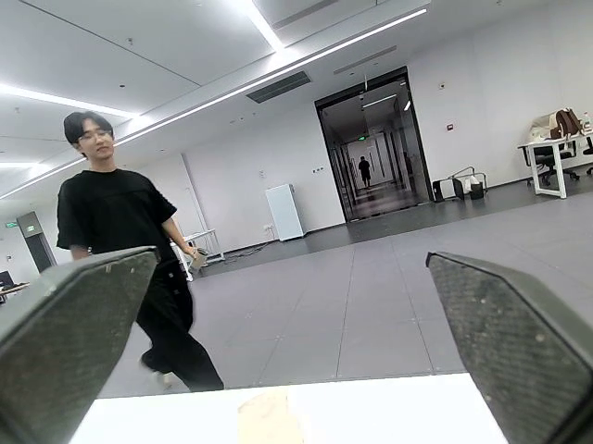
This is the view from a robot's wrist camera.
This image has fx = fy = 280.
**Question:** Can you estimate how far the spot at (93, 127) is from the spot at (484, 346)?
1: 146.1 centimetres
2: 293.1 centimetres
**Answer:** 1: 146.1 centimetres

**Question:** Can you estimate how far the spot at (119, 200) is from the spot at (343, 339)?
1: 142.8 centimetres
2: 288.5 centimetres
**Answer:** 1: 142.8 centimetres

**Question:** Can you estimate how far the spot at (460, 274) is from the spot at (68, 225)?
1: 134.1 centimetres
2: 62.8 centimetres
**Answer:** 1: 134.1 centimetres

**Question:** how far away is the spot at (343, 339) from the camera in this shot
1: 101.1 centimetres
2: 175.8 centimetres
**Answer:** 2: 175.8 centimetres

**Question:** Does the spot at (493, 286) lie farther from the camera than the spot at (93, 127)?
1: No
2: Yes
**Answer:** 1: No

